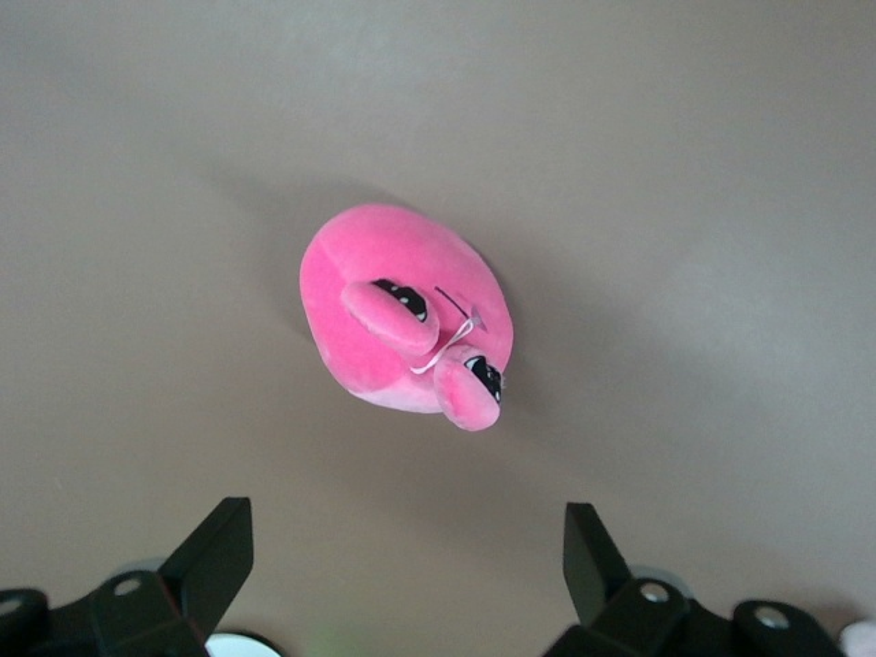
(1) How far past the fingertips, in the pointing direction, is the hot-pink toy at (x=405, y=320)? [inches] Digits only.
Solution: 5.7
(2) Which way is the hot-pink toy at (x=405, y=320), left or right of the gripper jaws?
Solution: left
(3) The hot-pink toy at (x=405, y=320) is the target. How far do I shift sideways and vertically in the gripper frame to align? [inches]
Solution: left by 0.4, up by 2.3
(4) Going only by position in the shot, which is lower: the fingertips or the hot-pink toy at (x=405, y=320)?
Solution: the fingertips
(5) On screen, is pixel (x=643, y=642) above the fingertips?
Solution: no
